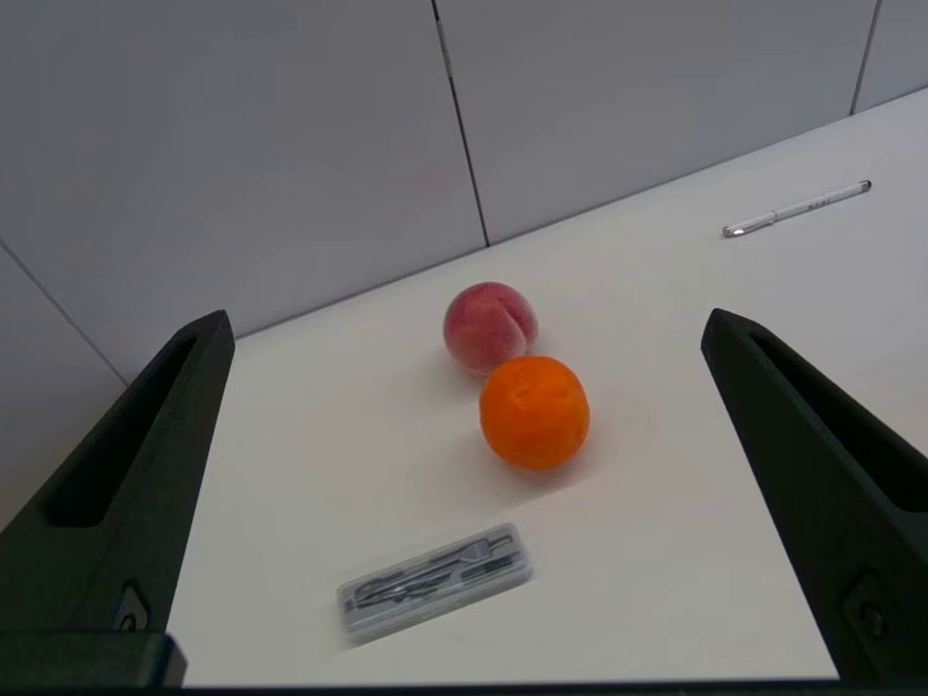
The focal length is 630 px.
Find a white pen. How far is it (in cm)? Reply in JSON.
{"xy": [798, 209], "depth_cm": 56.2}
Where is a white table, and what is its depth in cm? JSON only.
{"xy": [673, 542], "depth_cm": 38.9}
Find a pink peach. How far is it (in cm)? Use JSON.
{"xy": [490, 324], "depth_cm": 47.3}
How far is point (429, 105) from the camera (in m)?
0.530
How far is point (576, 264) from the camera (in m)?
0.589
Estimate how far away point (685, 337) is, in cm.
49.7
